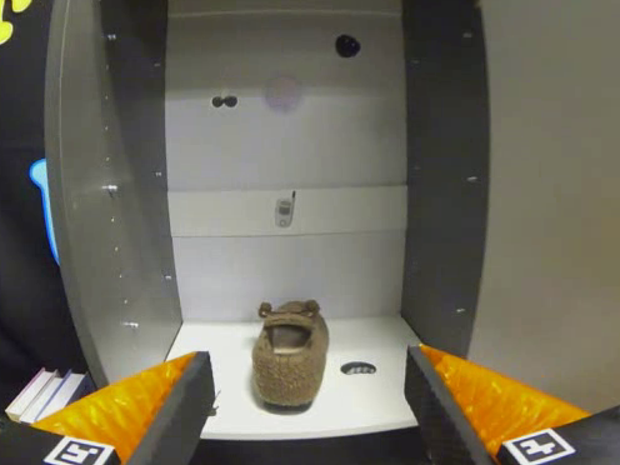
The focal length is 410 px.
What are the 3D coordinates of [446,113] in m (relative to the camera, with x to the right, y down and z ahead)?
(0.146, -0.142, 0.400)

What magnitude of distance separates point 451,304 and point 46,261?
0.704m

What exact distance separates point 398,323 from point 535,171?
1.227ft

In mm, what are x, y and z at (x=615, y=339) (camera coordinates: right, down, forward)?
(171, 76, 177)

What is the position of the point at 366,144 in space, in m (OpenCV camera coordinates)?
(0.078, -0.137, 0.545)

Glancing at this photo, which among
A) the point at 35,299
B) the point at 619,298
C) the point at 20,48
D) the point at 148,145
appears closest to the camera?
the point at 619,298

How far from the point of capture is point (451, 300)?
0.416 meters

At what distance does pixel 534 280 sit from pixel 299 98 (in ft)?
1.317

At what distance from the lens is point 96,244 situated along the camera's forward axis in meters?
0.318

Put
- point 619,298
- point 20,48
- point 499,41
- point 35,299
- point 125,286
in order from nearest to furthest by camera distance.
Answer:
1. point 619,298
2. point 499,41
3. point 125,286
4. point 20,48
5. point 35,299

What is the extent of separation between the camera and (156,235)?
485mm

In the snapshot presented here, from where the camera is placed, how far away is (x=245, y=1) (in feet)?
1.577

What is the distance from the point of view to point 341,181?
1.820 ft

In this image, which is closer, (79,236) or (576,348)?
(576,348)

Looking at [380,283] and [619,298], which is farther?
[380,283]

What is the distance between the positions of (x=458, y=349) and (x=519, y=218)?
190mm

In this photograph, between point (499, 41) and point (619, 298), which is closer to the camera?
point (619, 298)

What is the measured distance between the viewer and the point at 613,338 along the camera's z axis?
17.9 cm

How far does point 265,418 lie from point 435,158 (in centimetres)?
36.9

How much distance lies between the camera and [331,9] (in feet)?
1.620

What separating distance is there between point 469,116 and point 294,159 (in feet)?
0.849

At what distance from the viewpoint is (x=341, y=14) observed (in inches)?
19.56

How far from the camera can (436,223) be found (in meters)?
0.455
